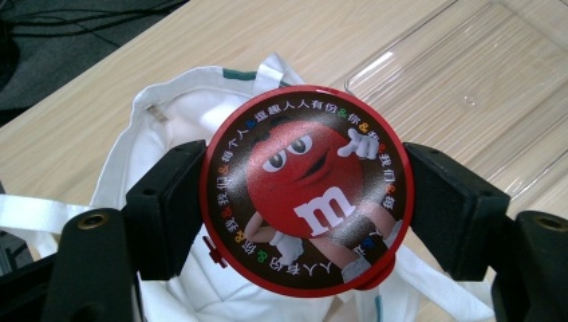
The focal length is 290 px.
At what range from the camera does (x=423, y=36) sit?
35.1 cm

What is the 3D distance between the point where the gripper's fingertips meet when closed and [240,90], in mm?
196

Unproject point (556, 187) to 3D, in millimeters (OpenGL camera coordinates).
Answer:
(274, -26, -291)

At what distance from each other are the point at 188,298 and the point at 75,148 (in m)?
0.232

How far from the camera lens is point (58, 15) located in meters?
1.290

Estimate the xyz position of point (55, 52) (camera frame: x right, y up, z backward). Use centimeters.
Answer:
(-98.0, 46.4, -123.6)

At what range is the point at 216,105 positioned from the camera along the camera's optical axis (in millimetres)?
299

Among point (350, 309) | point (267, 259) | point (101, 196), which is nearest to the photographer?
point (267, 259)

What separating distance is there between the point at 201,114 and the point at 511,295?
28.4 centimetres

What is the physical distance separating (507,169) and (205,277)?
13.02 inches

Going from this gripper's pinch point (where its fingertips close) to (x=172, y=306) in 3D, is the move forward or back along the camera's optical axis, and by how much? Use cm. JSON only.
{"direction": "forward", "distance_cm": 13.3}

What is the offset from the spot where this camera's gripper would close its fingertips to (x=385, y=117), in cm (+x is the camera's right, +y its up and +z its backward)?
(10.4, 5.2, -21.7)

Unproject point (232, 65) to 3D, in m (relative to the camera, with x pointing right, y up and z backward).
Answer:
(-0.065, 0.121, -0.367)

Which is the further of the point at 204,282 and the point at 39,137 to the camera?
the point at 39,137

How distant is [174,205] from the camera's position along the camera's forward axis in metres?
0.071

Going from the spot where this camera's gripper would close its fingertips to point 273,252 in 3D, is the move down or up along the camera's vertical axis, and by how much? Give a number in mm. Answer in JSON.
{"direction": "down", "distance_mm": 22}

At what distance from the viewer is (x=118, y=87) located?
37.3 centimetres

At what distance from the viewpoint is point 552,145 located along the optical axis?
30.2cm

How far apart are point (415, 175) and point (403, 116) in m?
0.264

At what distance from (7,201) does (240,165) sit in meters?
0.229

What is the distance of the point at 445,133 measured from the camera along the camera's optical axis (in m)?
0.317

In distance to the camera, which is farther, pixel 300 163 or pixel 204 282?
pixel 204 282

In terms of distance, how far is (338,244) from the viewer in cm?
7.7

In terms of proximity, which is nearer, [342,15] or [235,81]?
[235,81]

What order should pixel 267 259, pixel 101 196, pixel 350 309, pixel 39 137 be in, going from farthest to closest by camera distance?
pixel 39 137 → pixel 350 309 → pixel 101 196 → pixel 267 259

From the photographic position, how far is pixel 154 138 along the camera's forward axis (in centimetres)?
29.0

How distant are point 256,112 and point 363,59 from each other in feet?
1.003
